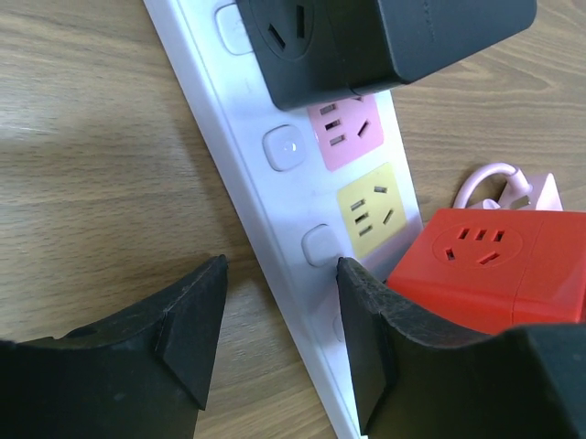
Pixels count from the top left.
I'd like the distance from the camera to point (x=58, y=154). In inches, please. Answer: Close to 4.7 in.
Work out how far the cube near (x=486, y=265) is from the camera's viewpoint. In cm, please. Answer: I'd say 12.1 cm.
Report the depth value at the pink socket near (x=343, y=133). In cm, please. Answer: That's 14.3 cm.
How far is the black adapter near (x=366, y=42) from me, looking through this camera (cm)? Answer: About 8.3 cm from the camera.
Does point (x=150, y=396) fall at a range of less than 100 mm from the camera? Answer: Yes.
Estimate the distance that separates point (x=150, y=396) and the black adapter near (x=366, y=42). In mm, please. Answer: 92 mm
